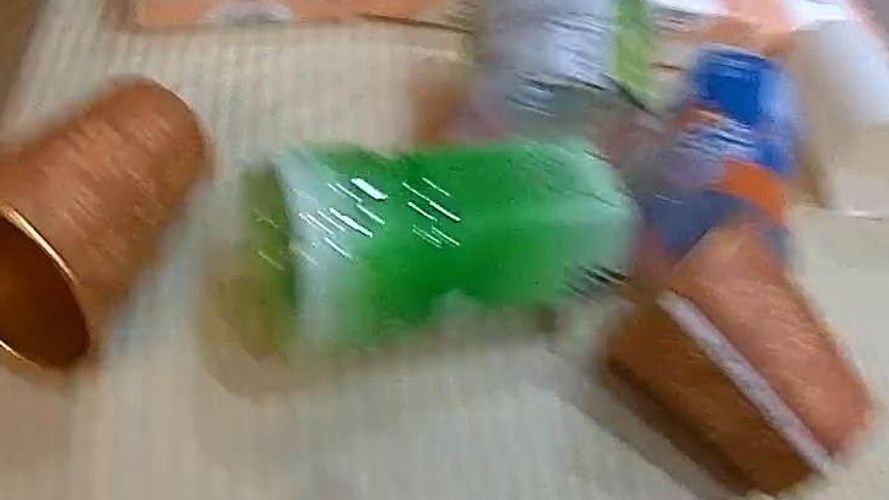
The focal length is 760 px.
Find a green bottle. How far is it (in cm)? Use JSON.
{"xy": [363, 244], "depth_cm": 21.3}
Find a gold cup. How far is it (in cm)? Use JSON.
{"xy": [50, 228], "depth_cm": 19.2}
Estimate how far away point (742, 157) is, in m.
0.269
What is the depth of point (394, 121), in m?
0.335
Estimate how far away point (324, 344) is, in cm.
22.6
